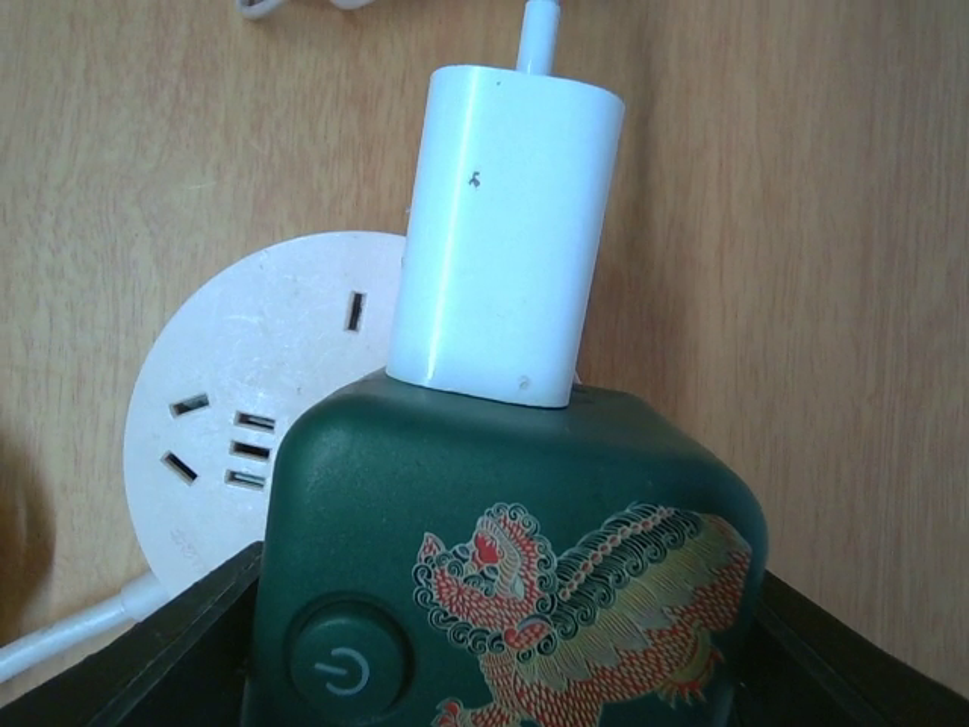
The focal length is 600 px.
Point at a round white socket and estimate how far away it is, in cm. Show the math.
Position in the image: (288, 326)
Edges: (137, 539), (356, 231)
Size in pixels = sqrt((356 - 137)^2 + (539 - 231)^2) = 378 px
True size ≈ 8.1 cm
Distance = focal length * true size / size in pixels = 600 * 8.1 / 378 = 12.9 cm
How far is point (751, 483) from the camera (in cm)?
16.4
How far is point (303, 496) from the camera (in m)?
0.065
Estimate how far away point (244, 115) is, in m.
0.158
